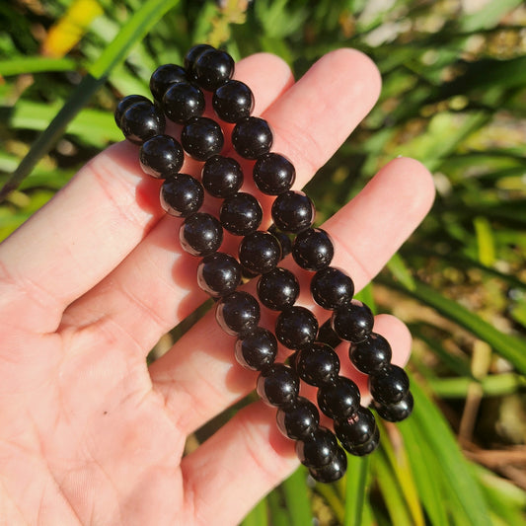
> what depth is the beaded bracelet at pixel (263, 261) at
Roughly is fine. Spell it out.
One hundred thirty-three millimetres
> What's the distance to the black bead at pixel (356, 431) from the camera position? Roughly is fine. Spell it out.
One hundred thirty-four millimetres
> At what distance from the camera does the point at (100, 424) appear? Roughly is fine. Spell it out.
One hundred thirty-four millimetres
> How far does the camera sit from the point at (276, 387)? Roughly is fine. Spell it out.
One hundred thirty-two millimetres
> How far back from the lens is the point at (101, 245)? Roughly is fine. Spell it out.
One hundred thirty-four millimetres
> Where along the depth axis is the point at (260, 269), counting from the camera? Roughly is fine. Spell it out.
One hundred thirty-five millimetres
